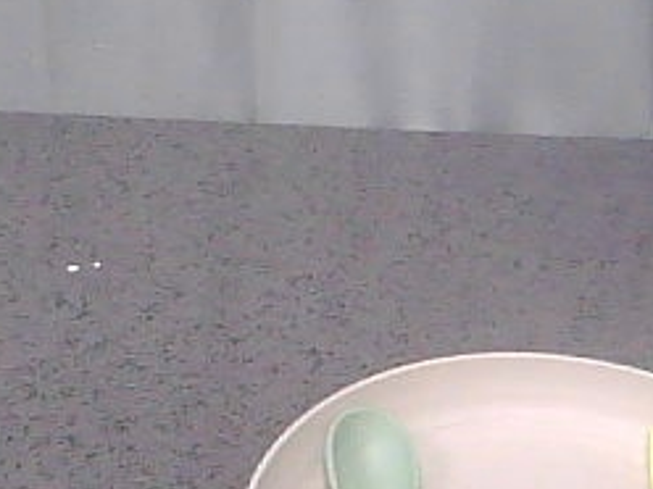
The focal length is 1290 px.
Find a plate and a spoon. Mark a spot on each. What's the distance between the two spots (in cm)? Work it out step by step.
Plate: pixel (533, 437), depth: about 51.5 cm
Spoon: pixel (369, 448), depth: about 48.3 cm
Difference in the image plane: about 6.5 cm
Depth difference = 51.5 - 48.3 = 3.2 cm
Total distance = sqrt(difference in the image plane^2 + depth difference^2) = sqrt(6.5^2 + 3.2^2) = 7.2 cm
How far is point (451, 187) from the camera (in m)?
0.724
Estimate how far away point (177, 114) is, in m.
0.781
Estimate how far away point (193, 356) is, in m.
0.565
